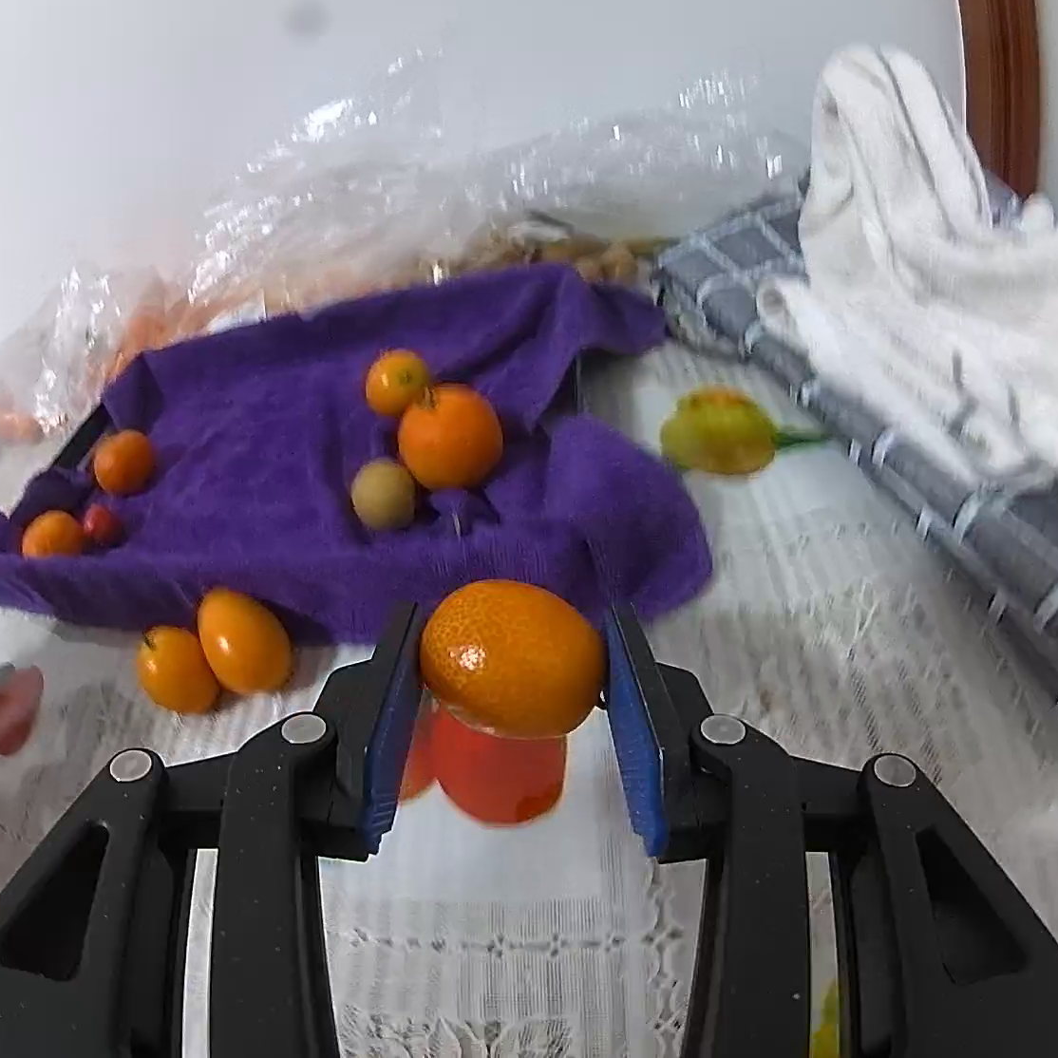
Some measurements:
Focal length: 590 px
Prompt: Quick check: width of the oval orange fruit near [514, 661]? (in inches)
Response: 1.4in

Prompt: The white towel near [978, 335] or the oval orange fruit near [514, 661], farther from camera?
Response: The white towel sits farther back.

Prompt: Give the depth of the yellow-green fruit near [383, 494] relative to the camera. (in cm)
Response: It's about 22.1cm away.

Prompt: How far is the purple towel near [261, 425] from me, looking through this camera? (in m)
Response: Approximately 0.313m.

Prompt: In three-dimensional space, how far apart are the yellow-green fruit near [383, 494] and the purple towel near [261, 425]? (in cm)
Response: Estimated: 13.6cm.

